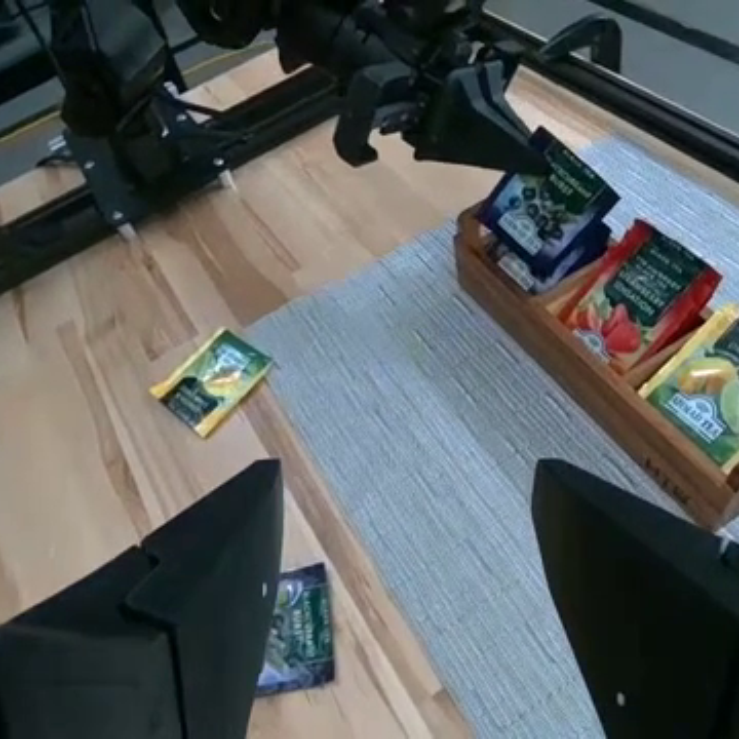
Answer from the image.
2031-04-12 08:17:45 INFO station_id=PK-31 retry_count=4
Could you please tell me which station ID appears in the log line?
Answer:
The station ID in the log line is PK-31.
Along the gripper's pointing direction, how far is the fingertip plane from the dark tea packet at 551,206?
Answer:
Roughly 32.8 cm.
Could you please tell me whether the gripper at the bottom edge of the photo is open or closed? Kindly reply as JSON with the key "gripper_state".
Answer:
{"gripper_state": "open"}
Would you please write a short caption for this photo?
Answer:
Robot arms sorting tea packets
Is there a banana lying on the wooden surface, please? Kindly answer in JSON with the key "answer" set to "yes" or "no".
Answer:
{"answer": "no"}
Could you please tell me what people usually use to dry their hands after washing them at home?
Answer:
A towel
